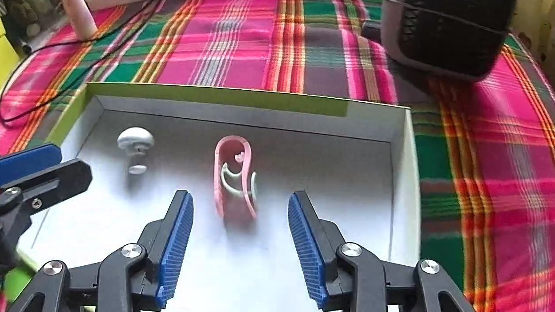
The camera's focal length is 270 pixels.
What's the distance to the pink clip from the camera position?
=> About 155 mm
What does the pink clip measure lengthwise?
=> About 49 mm
